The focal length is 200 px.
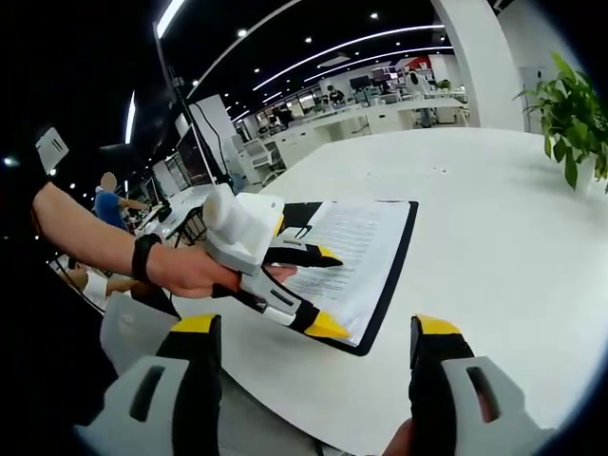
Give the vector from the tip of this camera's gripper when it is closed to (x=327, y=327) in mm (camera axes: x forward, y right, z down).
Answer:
(73, 12, 40)

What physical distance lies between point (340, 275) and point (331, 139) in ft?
10.051

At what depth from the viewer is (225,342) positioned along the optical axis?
269 millimetres

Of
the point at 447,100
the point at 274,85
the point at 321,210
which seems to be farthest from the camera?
the point at 274,85

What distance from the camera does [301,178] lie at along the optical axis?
2.529 feet

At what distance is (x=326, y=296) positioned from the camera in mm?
269

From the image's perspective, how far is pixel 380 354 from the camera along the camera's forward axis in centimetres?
18.5

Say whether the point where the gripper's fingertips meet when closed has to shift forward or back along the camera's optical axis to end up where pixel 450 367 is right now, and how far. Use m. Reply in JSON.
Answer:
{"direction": "back", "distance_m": 0.058}

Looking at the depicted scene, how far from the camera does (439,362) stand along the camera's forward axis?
75 mm

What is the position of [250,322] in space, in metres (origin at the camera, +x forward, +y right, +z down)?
(0.290, -0.099, 0.145)

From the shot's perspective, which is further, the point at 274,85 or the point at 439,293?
the point at 274,85

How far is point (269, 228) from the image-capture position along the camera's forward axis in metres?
0.177

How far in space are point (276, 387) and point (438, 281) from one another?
9.74 inches

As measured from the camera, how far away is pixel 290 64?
3842 millimetres

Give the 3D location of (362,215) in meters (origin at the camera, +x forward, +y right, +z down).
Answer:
(0.400, 0.103, -0.036)

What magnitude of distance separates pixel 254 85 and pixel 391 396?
6093mm

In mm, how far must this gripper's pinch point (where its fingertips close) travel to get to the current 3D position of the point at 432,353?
78

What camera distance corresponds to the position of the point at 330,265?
0.302 meters

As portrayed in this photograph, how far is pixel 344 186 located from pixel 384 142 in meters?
0.452

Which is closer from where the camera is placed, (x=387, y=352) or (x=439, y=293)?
(x=387, y=352)

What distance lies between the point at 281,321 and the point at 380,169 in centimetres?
53.3

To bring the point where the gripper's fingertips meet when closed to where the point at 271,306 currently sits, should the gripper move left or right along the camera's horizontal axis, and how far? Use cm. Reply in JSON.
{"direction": "left", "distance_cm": 4.5}

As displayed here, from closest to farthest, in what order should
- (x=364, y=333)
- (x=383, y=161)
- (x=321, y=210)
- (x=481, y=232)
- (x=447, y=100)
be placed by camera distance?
(x=364, y=333), (x=481, y=232), (x=321, y=210), (x=383, y=161), (x=447, y=100)

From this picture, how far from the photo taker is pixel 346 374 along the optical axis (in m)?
0.180

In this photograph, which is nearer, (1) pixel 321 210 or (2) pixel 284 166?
(1) pixel 321 210

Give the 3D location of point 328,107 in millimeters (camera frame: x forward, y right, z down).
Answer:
(4651, 434, -3368)

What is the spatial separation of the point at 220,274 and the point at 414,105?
2641mm
